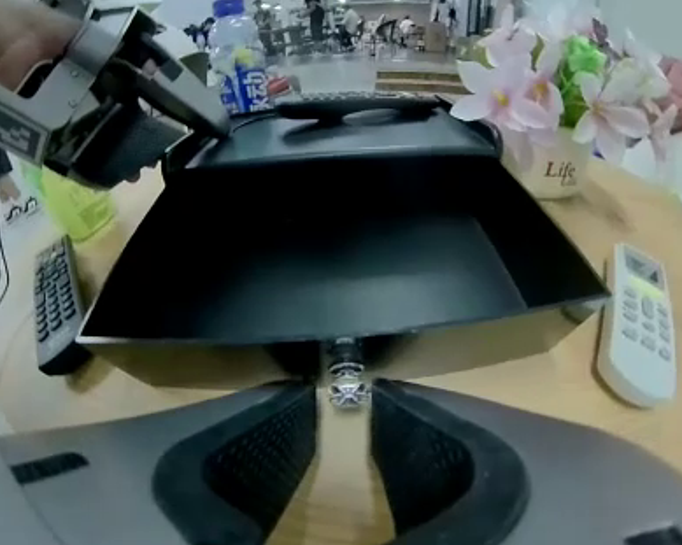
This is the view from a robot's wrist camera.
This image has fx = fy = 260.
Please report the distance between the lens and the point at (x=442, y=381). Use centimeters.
13cm
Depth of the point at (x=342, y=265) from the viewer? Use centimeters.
18cm
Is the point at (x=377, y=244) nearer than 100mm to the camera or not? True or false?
False
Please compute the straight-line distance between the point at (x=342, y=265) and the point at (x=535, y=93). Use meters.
0.19m
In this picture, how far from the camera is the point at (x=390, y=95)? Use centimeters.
21cm
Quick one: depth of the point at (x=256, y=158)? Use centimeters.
16cm
